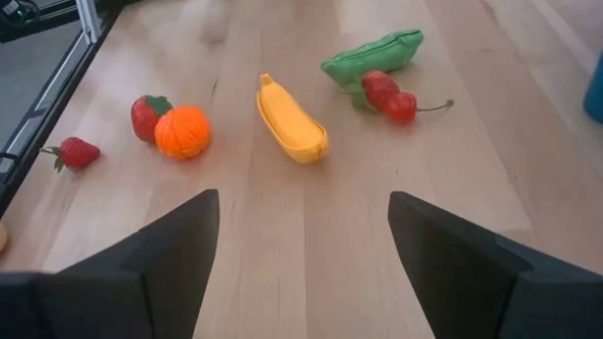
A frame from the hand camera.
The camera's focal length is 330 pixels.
Of the green pea pod and the red fruit seen at column 150, row 107, how many sit further left in the photo than the red fruit seen at column 150, row 107: one or none?
Answer: None
From the camera's view, which side of the red fruit seen at column 150, row 107 should I push, left or right, to slide it away from the green pea pod?
Answer: Right
If pixel rows were numbered from the bottom of the photo upward, which of the red fruit seen at column 150, row 107 or the green pea pod would sit on a lower-numbered row?
Answer: The red fruit
